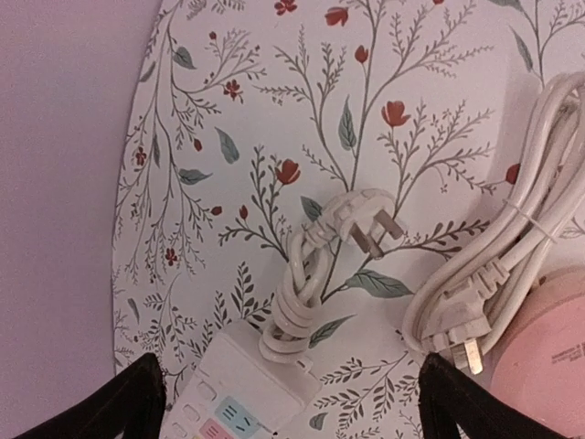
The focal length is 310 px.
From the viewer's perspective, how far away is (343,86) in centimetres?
17.1

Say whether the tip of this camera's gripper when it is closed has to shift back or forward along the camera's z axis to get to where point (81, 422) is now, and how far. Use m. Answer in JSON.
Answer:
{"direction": "back", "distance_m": 0.043}

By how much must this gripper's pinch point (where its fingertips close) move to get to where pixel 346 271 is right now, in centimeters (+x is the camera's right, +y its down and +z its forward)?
(3.4, -1.9, 9.0)

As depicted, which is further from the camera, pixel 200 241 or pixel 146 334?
pixel 146 334

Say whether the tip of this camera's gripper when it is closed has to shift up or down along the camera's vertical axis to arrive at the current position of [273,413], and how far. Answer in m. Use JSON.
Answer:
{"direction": "down", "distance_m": 0.083}

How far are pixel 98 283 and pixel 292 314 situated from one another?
0.740 feet

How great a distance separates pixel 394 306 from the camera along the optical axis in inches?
6.76

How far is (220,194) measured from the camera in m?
0.216

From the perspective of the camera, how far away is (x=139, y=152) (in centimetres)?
25.2

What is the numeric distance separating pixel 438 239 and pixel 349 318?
0.073 meters

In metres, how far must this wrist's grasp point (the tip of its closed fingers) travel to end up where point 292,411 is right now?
0.114

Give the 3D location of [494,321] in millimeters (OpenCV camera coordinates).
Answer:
(99, 52, 122)

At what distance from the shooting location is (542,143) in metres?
0.118

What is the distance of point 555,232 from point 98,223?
345mm

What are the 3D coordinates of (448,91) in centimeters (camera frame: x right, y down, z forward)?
(8.7, -6.7, 14.6)

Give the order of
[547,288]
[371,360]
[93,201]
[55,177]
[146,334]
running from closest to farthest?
[547,288], [371,360], [55,177], [93,201], [146,334]

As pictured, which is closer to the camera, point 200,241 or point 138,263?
point 200,241

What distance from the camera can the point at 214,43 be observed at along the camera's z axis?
0.208 metres

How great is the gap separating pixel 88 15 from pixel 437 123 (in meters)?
0.267

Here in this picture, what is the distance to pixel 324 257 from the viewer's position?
18.8 centimetres

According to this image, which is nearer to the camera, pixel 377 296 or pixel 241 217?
pixel 377 296

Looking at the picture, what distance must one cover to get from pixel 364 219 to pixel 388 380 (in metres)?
0.108

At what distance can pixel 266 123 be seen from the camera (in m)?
0.196

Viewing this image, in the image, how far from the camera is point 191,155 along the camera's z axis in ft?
0.739

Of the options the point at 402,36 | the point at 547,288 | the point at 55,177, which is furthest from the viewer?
the point at 55,177

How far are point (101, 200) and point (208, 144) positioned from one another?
133 millimetres

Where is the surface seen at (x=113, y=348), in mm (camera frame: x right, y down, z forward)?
(-217, 165, 318)
